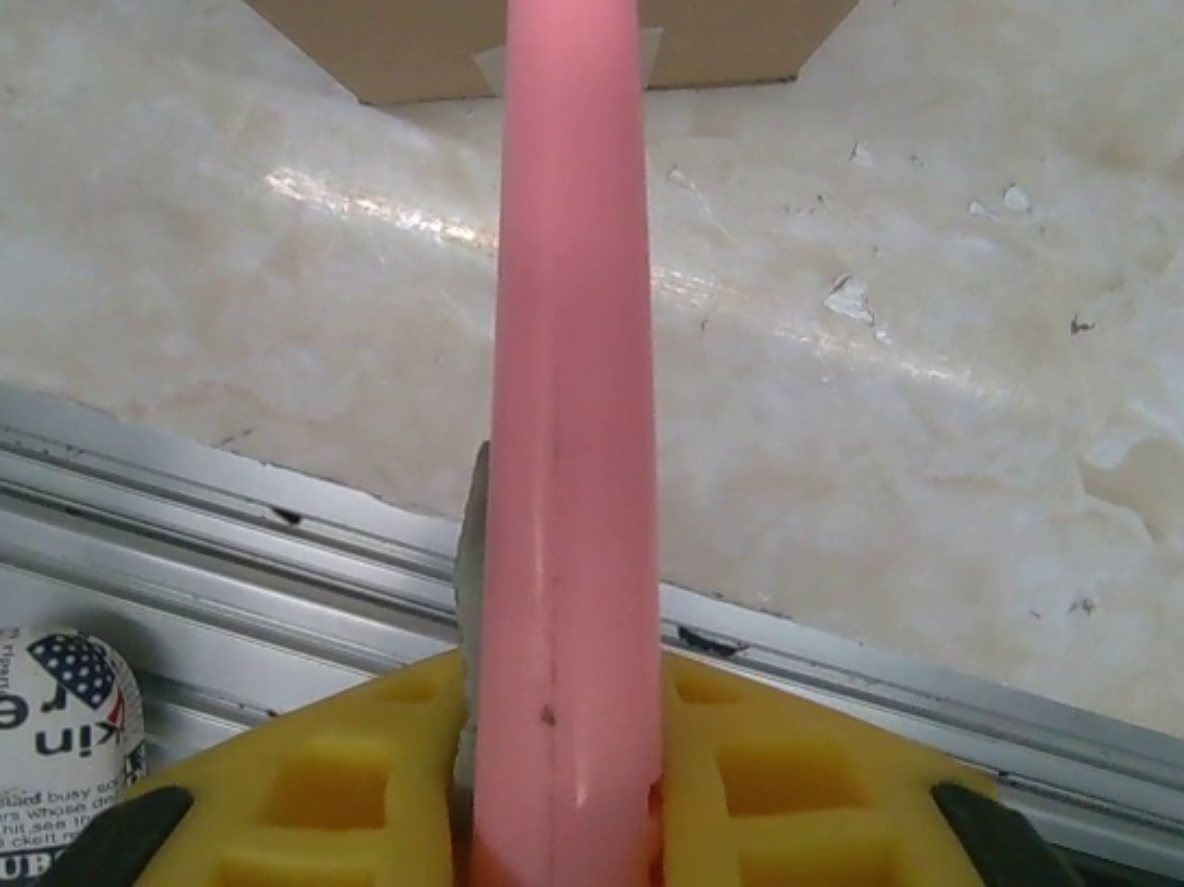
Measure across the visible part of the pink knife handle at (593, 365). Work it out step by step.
Actual span ≈ 1.3 cm
Edges: (495, 361), (651, 368)
Apparent span = √((651 − 495)² + (368 − 361)²) = 156 px
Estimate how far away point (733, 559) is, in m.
0.269
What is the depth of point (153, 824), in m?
0.060
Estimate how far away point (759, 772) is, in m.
0.070
